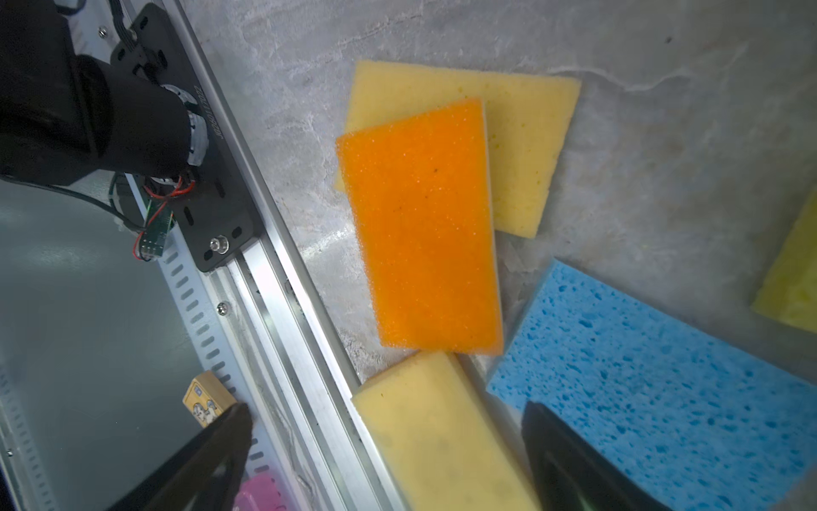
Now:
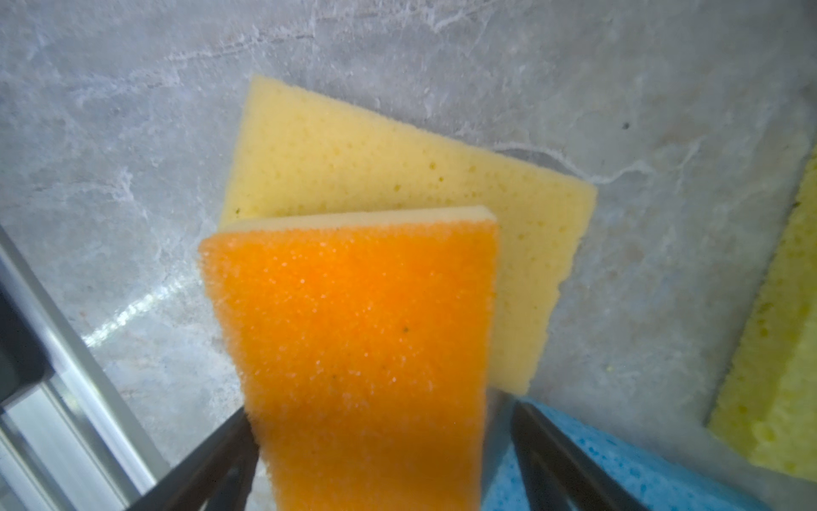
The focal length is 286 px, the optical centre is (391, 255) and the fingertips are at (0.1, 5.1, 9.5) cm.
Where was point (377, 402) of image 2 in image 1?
[424, 220]
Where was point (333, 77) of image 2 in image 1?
[432, 39]
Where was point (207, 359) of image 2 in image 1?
[344, 227]
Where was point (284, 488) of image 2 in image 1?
[374, 281]
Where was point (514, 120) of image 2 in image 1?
[564, 49]
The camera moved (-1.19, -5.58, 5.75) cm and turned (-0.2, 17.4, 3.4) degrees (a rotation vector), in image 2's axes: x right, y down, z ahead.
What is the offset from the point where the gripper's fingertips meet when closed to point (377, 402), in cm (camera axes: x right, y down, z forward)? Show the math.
Same point in image 1: (424, 220)
Lens distortion: small
With the camera's turn undone = (424, 220) rotated by (0.2, -17.4, -3.4) degrees = (334, 219)
Shift in y = 219 - 402 = -183 px
Pixels from centre = 219 - 255 = -36 px
Depth = (focal length * move down - pixels from centre * move ahead) / shift = (286 * (-5.58) - (-36) * 5.75) / (-183) = (-1595.88 - (-207)) / (-183) = -1388.88 / (-183) = 7.6 cm
Right of the camera ~ -0.4 cm
Down from the camera ~ 3.6 cm
From the fingertips = (right, down, depth) - fingertips = (-0.4, 3.6, 7.6) - (0.1, 5.1, 9.5) = (-0.5, -1.5, -1.9) cm
If I closed now, would that point be between the fingertips? no
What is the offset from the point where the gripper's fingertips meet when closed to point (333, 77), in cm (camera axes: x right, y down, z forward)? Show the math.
Same point in image 1: (432, 39)
Lens distortion: small, but non-square pixels can throw off triangulation
Depth ~ 11.0 cm
Right of the camera ~ -2.2 cm
Down from the camera ~ -6.4 cm
From the fingertips = (right, down, depth) - fingertips = (-2.2, -6.4, 11.0) - (0.1, 5.1, 9.5) = (-2.3, -11.5, 1.5) cm
If I closed now, would that point be between the fingertips? no
